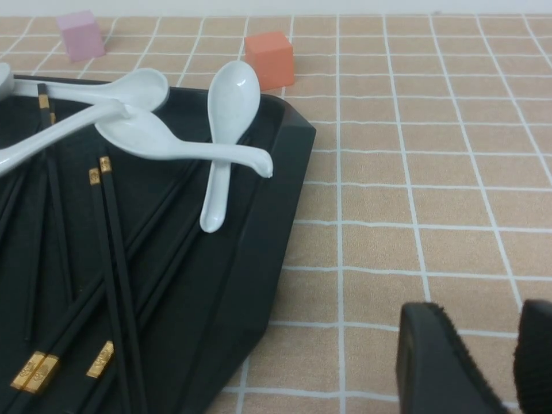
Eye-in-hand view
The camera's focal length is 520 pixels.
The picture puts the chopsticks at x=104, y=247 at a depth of 317 mm.
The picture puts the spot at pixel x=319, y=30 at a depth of 565 mm.
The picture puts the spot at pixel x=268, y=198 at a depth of 318 mm.
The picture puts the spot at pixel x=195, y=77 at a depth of 499 mm.
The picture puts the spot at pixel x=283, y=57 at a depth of 458 mm.
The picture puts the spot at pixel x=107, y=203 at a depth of 347 mm.
